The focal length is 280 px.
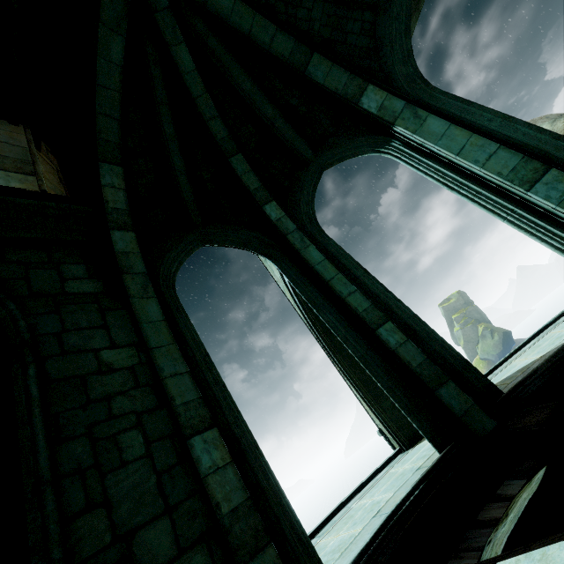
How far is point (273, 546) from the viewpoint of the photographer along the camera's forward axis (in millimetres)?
2650

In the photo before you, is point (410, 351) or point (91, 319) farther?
point (410, 351)

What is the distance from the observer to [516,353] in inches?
279

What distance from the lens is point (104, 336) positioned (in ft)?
11.7

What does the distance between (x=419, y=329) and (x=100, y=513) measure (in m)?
4.78

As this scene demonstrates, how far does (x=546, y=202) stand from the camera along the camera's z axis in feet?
13.6

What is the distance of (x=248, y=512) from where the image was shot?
277 centimetres

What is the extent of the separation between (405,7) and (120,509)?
8.43 m

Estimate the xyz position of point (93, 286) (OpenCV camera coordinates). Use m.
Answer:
(-2.72, 0.07, 4.07)

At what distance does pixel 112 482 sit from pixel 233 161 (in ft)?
19.0

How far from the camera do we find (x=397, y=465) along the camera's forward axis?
5.91 m

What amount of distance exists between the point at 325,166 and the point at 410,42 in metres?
2.70

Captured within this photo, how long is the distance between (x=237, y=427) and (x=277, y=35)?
7.07 m

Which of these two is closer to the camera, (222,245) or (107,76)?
(107,76)

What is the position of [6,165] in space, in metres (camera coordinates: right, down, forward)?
(-4.32, -1.83, 4.42)

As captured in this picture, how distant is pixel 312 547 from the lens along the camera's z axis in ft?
10.1

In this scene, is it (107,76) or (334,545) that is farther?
(107,76)

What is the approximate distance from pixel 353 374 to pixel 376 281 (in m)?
2.93

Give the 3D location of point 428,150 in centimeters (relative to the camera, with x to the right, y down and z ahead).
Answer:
(276, -248, 530)

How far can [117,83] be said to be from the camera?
4953 millimetres

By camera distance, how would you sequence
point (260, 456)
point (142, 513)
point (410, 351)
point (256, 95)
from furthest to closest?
1. point (256, 95)
2. point (410, 351)
3. point (260, 456)
4. point (142, 513)

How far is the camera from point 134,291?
4.18m

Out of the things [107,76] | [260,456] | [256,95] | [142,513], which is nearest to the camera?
[142,513]
